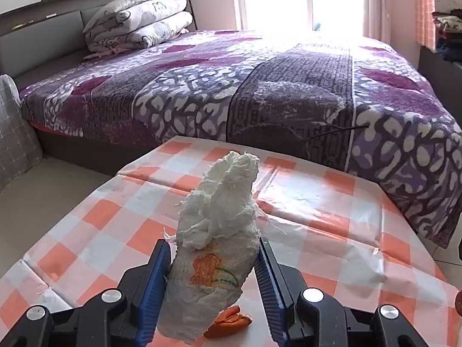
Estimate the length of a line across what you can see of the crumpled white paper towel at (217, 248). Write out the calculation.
Physical size ≈ 3.5 cm
Opposite edges: (175, 239), (256, 257)
Size in the image = √((256 - 175)² + (257 - 239)²) = 83 px
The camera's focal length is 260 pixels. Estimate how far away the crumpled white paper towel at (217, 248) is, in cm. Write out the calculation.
Depth = focal length × physical size / size in the image = 260 × 3.5 / 83 = 11.0 cm
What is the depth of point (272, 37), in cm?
126.7
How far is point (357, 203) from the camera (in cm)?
36.5
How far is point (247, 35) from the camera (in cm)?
140.4
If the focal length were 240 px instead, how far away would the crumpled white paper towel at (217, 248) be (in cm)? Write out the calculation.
Depth = focal length × physical size / size in the image = 240 × 3.5 / 83 = 10.1 cm
